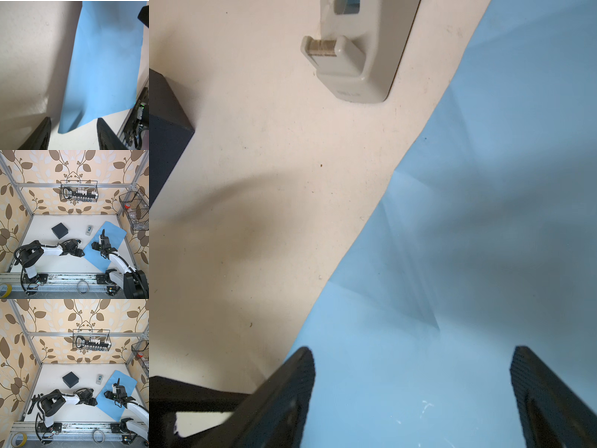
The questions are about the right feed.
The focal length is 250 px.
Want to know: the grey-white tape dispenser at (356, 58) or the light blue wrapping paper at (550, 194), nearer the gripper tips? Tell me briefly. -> It's the light blue wrapping paper.
